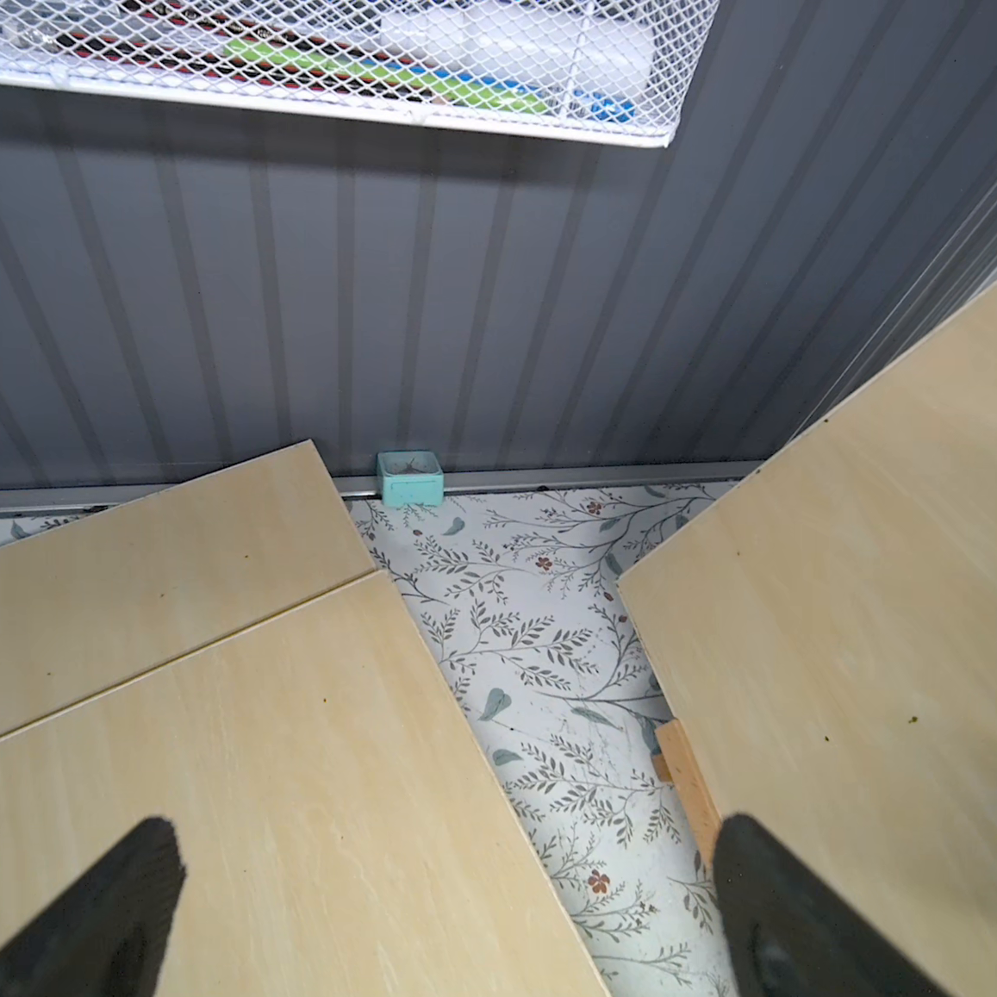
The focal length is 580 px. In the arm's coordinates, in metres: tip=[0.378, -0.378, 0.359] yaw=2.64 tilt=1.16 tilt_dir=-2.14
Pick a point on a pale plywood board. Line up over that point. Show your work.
Pale plywood board: pixel (73, 608)
Where the gripper would land: (362, 972)
Gap right in the image: about -0.228 m
Gap up in the image: about 0.199 m
Image right, in the arm's axes = (cos(yaw), sin(yaw)) = (cos(2.64), sin(2.64)) = (-0.877, 0.481)
Image up, in the arm's axes = (-sin(yaw), cos(yaw)) = (-0.481, -0.877)
Move = gap right * image right + gap up * image up = -0.228 * (-0.877, 0.481) + 0.199 * (-0.481, -0.877) = (0.104, -0.284) m
New position = tip + move = (0.378, -0.378) + (0.104, -0.284) = (0.482, -0.662) m
Length of the move = sqrt(0.104^2 + (-0.284)^2) = 0.302 m
Lined up already (within 0.02 m)? 0.302 >= 0.02, so no
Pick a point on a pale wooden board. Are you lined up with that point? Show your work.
Pale wooden board: pixel (992, 562)
Where the gripper would land: (362, 972)
Gap right in the image: about 0.296 m
Gap up in the image: about 0.150 m
Image right, in the arm's axes = (cos(yaw), sin(yaw)) = (cos(2.64), sin(2.64)) = (-0.877, 0.481)
Image up, in the arm's axes = (-sin(yaw), cos(yaw)) = (-0.481, -0.877)
Move = gap right * image right + gap up * image up = 0.296 * (-0.877, 0.481) + 0.150 * (-0.481, -0.877) = (-0.332, 0.011) m
New position = tip + move = (0.378, -0.378) + (-0.332, 0.011) = (0.046, -0.367) m
Length of the move = sqrt((-0.332)^2 + 0.011^2) = 0.332 m
Lined up (within 0.02 m)? 0.332 >= 0.02, so no
